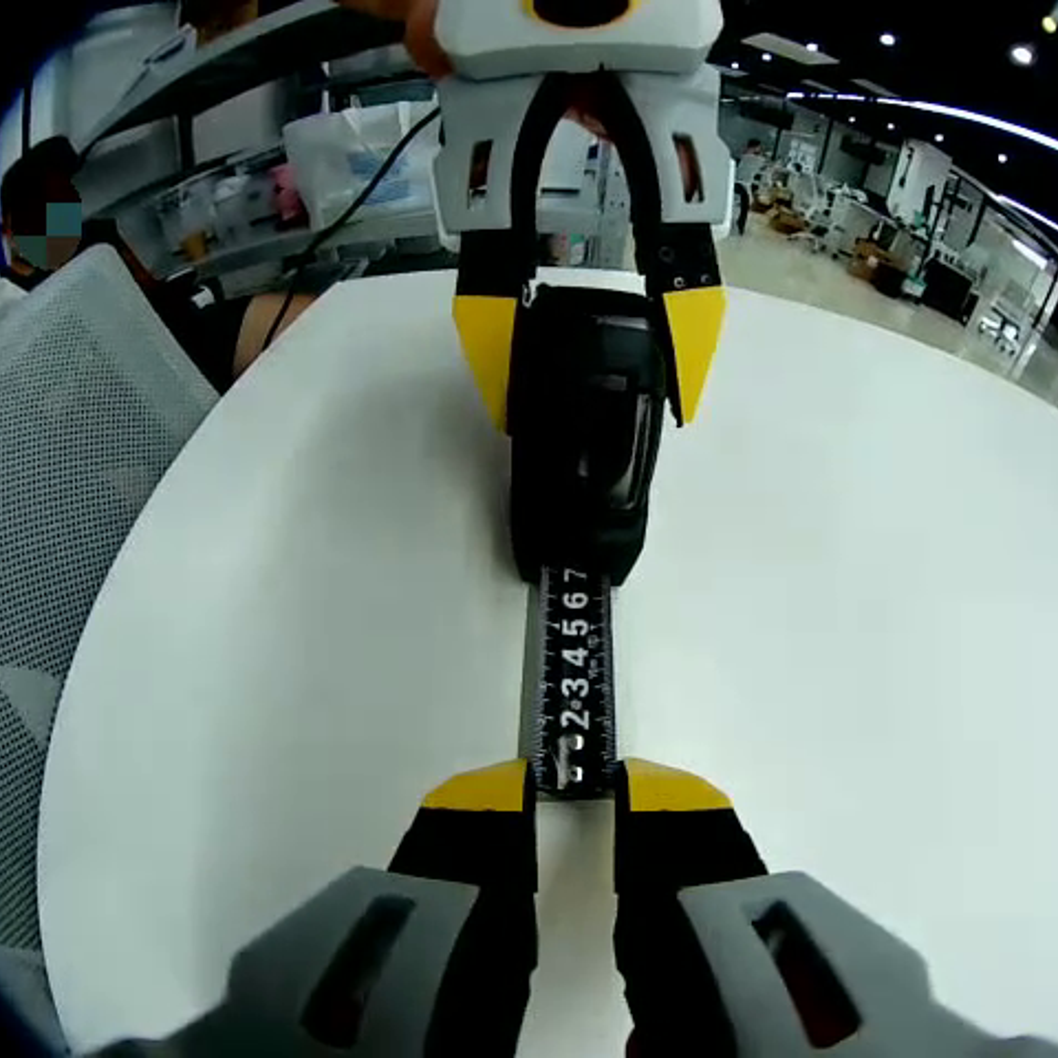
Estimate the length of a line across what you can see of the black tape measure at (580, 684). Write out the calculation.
Physical span ~ 2.2 cm
Edge pixels: (536, 684), (611, 684)
Apparent span = 611 - 536 = 75 px
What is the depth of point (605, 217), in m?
0.684
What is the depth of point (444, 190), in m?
0.110
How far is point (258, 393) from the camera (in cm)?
23.4
